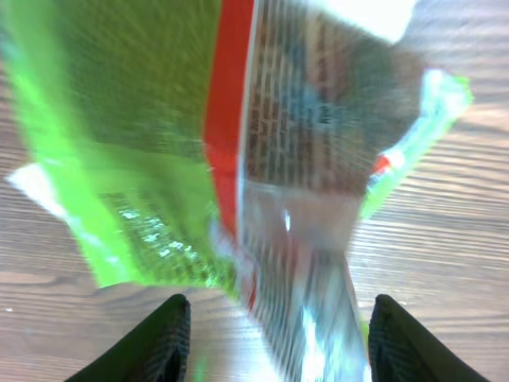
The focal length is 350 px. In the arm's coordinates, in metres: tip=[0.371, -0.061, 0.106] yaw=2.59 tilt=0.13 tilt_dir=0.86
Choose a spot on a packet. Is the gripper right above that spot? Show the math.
Packet: pixel (230, 121)
Spot straight below the gripper: (279, 143)
Error right in the picture ≈ -0.026 m
Error up in the picture ≈ 0.011 m
Picture right, in the arm's axes = (cos(yaw), sin(yaw)) = (cos(2.59), sin(2.59)) = (-0.852, 0.524)
Picture up, in the arm's axes = (-sin(yaw), cos(yaw)) = (-0.524, -0.852)
Move = error right × picture right + error up × picture up = -0.026 × (-0.852, 0.524) + 0.011 × (-0.524, -0.852) = (0.016, -0.023) m
Goal = tip + move = (0.371, -0.061) + (0.016, -0.023) = (0.387, -0.084) m
Distance to move = √(0.016² + (-0.023)²) = 0.028 m
Lined up (within 0.02 m)? 0.028 ≥ 0.02, so no
